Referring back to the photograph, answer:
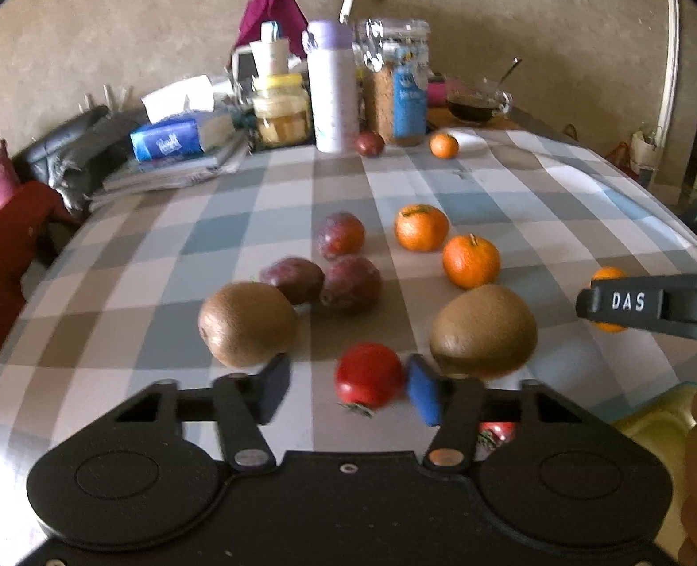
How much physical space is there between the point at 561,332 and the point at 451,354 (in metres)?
0.101

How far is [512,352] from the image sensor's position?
0.482 ft

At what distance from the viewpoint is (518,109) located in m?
0.693

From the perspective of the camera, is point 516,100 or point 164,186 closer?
point 164,186

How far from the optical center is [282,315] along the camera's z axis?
180mm

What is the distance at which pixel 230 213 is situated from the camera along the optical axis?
0.334 meters

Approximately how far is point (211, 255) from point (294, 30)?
0.744m

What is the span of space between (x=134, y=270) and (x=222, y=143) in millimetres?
302

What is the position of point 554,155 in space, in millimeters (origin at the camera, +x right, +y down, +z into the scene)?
(330, -204, 427)

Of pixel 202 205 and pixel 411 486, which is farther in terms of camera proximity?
pixel 202 205

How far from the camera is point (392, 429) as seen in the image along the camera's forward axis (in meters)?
0.156

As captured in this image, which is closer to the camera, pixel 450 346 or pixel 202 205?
pixel 450 346

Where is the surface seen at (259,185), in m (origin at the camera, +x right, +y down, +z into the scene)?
(-0.109, -0.119, 0.381)

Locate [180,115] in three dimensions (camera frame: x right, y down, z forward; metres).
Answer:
(-0.283, -0.280, 0.449)

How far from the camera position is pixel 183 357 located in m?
0.197

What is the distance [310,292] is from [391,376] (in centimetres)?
8.2

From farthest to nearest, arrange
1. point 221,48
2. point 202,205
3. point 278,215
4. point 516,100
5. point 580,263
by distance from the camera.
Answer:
point 516,100 > point 221,48 > point 202,205 > point 278,215 > point 580,263

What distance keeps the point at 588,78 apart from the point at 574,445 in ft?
7.123

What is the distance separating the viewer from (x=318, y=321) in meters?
0.215

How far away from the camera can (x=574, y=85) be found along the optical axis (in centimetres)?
129.0

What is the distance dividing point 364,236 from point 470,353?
15.8cm

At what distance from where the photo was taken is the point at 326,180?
14.77 inches

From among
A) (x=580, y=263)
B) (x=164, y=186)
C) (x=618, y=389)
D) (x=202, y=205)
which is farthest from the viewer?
(x=164, y=186)
